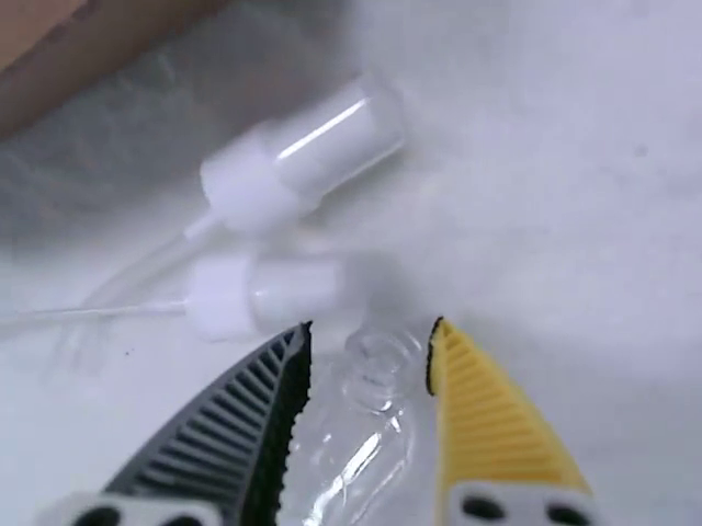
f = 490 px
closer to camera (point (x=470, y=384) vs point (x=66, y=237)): point (x=470, y=384)
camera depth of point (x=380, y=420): 155mm
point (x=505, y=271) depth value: 124mm
